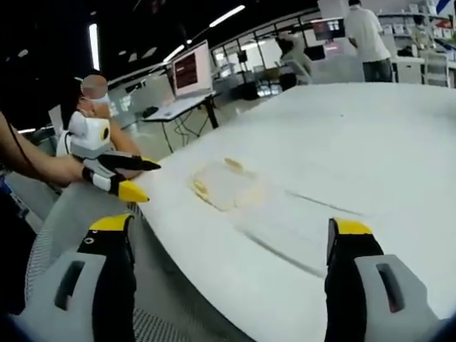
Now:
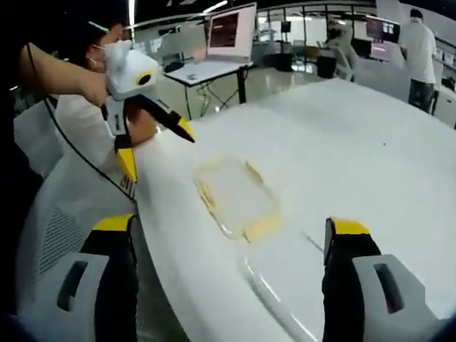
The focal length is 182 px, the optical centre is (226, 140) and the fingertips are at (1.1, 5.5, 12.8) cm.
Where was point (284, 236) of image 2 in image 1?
[268, 197]
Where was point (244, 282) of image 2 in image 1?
[242, 235]
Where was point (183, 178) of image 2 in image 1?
[177, 186]
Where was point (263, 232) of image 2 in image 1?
[251, 200]
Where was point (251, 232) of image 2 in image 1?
[241, 203]
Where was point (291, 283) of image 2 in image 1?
[284, 226]
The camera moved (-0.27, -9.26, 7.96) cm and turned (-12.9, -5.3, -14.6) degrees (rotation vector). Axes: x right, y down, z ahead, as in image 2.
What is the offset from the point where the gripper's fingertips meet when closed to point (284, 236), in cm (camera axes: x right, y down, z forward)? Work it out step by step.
Same point in image 1: (268, 197)
Lens distortion: too large to triangulate
Depth by eye ≈ 23.2 cm
Right of the camera ≈ 8.5 cm
Down from the camera ≈ 14.2 cm
Offset = (right, down, depth) - fingertips = (8.5, 14.2, 23.2) - (1.1, 5.5, 12.8) = (7.4, 8.7, 10.4) cm
Is that point where the fingertips would close? no
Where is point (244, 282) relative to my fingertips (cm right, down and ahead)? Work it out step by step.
Same point in image 1: (242, 235)
Lens distortion: too large to triangulate
Depth by eye ≈ 18.1 cm
Right of the camera ≈ 2.3 cm
Down from the camera ≈ 18.3 cm
Offset = (right, down, depth) - fingertips = (2.3, 18.3, 18.1) - (1.1, 5.5, 12.8) = (1.2, 12.8, 5.3) cm
Is that point where the fingertips would close? no
